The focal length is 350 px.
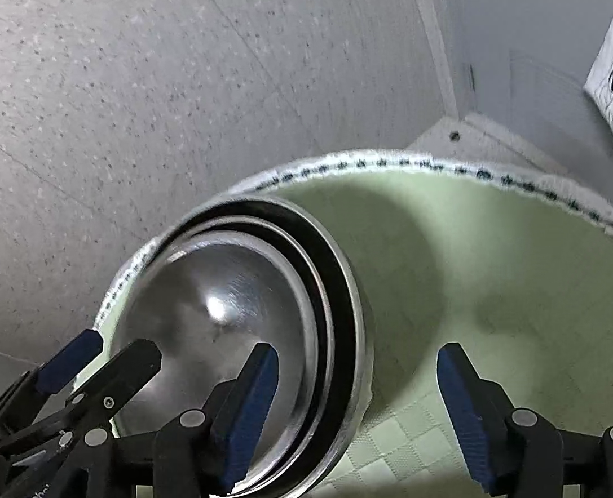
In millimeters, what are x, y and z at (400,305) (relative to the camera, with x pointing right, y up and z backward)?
(43, -26, -156)

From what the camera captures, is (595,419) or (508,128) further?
(508,128)

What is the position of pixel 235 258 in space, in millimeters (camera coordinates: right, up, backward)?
(-31, -4, -150)

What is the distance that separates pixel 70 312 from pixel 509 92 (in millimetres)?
1530

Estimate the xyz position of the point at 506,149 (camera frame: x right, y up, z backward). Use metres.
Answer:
(0.695, 0.366, -1.051)

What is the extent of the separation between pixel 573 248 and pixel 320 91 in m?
0.910

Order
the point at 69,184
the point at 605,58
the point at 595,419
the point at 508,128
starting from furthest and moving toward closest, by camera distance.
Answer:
the point at 508,128
the point at 69,184
the point at 605,58
the point at 595,419

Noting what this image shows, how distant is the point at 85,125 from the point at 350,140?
79.3 centimetres

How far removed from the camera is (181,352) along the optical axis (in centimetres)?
16.2

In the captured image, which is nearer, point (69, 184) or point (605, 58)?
point (605, 58)

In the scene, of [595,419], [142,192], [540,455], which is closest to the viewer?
[540,455]

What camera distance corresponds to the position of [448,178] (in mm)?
165

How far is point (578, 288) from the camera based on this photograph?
0.116m

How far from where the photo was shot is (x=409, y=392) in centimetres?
14.0

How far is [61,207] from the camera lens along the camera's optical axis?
0.713 m

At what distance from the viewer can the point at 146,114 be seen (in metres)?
0.710

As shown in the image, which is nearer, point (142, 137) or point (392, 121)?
point (142, 137)

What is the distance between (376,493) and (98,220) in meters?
0.910

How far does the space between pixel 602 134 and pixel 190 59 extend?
1025 mm

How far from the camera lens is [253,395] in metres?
0.091

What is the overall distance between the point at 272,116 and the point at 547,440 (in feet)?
3.095

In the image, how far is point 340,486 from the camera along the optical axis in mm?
136

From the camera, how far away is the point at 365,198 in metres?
0.183
